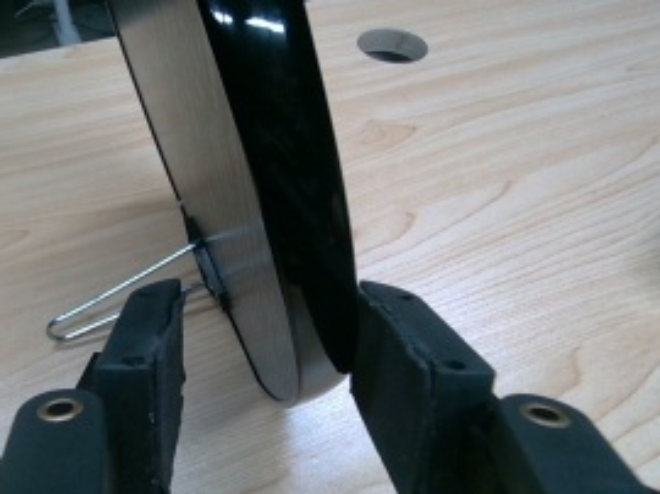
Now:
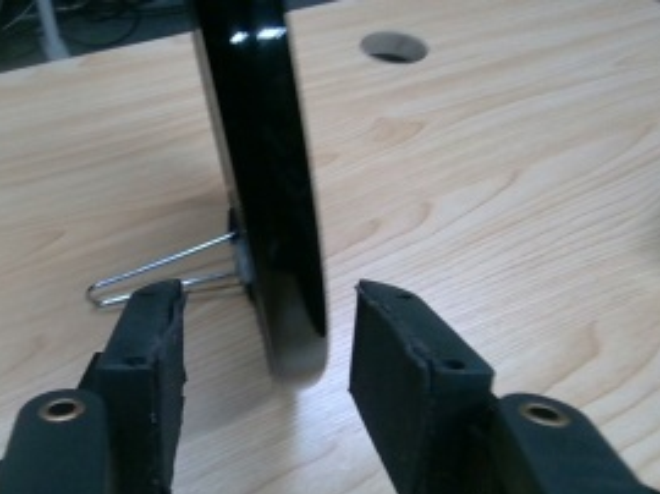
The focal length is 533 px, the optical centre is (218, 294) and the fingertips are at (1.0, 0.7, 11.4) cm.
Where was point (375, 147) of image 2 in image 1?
[362, 151]
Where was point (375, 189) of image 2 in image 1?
[358, 196]
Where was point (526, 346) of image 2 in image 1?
[505, 370]
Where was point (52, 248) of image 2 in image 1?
[14, 248]
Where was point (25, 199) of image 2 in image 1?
out of view
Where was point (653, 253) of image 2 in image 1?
[649, 275]
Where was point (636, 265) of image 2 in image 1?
[629, 287]
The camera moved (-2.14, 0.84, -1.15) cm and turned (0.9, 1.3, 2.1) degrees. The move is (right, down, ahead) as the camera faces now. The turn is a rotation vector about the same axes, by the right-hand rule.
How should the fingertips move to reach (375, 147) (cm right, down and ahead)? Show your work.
In image 1: (362, 151)
Lens distortion: small
With the camera's turn undone = (362, 151) rotated by (-0.9, -1.3, -2.1) degrees = (343, 156)
Disparity in x = 343 - 375 = -32 px
Pixels from centre = 343 - 218 = 125 px
Depth = (focal length * move right - pixels from centre * move ahead) / disparity = (533 * (-2.14) - 125 * (-1.15)) / (-32) = (-1140.62 - (-143.75)) / (-32) = -996.87 / (-32) = 31.2 cm
Right of the camera = (x - centre x) * depth / focal length = (375 - 218) * 31.2 / 533 = 9.2 cm
Down from the camera = (y - centre y) * depth / focal length = (147 - 294) * 31.2 / 533 = -8.6 cm
From the fingertips = (right, down, depth) - fingertips = (9.2, -8.6, 31.2) - (1.0, 0.7, 11.4) = (8.2, -9.3, 19.8) cm
Between the fingers? no
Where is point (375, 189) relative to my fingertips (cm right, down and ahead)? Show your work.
In image 1: (358, 196)
Lens distortion: small
With the camera's turn undone = (358, 196) rotated by (-0.9, -1.3, -2.1) degrees = (341, 200)
Disparity in x = 341 - 375 = -34 px
Pixels from centre = 341 - 218 = 123 px
Depth = (focal length * move right - pixels from centre * move ahead) / disparity = (533 * (-2.14) - 123 * (-1.15)) / (-34) = (-1140.62 - (-141.45)) / (-34) = -999.17 / (-34) = 29.4 cm
Right of the camera = (x - centre x) * depth / focal length = (375 - 218) * 29.4 / 533 = 8.7 cm
Down from the camera = (y - centre y) * depth / focal length = (189 - 294) * 29.4 / 533 = -5.8 cm
From the fingertips = (right, down, depth) - fingertips = (8.7, -5.8, 29.4) - (1.0, 0.7, 11.4) = (7.7, -6.5, 18.0) cm
Between the fingers? no
